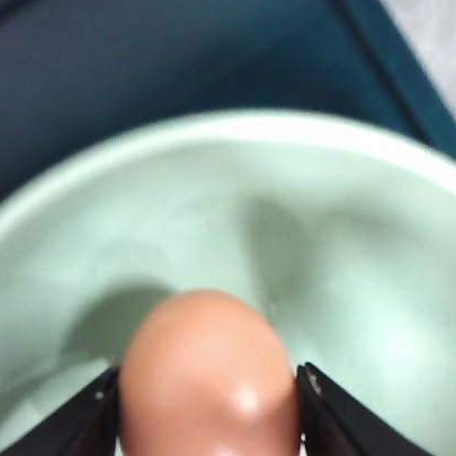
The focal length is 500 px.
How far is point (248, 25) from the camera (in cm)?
14.1
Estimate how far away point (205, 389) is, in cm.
10.3
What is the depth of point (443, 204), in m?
0.093
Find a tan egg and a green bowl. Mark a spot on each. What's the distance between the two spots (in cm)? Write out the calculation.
Tan egg: at (209, 417), depth ≈ 10.2 cm
Green bowl: at (397, 276), depth ≈ 12.5 cm
Gap in the image plane ≈ 5.4 cm
Depth gap = 12.5 - 10.2 = 2.3 cm
Total distance = √(gap in the image plane² + depth gap²) = √(5.4² + 2.3²) = 5.9 cm
